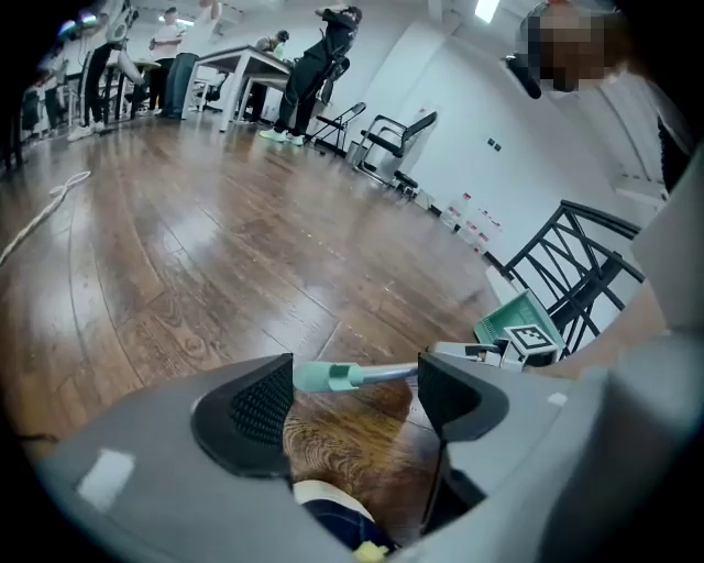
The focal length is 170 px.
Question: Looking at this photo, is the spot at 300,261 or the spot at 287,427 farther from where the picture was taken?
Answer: the spot at 300,261

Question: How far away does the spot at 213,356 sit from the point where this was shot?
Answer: 17.2cm

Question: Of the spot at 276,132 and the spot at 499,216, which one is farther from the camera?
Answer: the spot at 499,216

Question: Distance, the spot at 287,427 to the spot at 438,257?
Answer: 89.8cm

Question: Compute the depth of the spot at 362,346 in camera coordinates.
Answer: 29.0cm

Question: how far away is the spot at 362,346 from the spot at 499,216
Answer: 270.4cm

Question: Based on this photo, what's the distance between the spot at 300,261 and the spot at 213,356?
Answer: 24.9cm

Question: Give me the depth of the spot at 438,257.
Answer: 81.8cm

